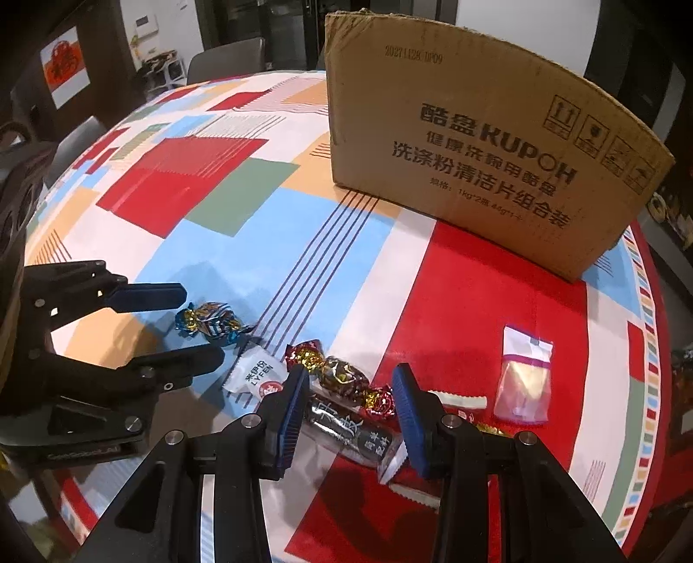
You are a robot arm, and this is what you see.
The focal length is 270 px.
[INFO] est. distance the red-and-gold candy at x=344, y=377 to the long snack bar at x=343, y=427: 2.5 cm
[INFO] depth reading for the white-edged packet at x=458, y=398: 13.3 cm
[INFO] the long snack bar at x=343, y=427 z distance from camera: 11.8 cm
[INFO] camera depth of the point at x=368, y=140: 16.4 cm
